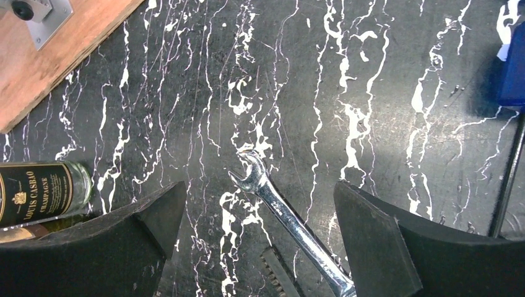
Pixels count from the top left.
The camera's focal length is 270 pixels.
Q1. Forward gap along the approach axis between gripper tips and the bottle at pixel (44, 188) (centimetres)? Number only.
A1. 10.6

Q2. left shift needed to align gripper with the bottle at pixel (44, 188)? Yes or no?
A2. yes

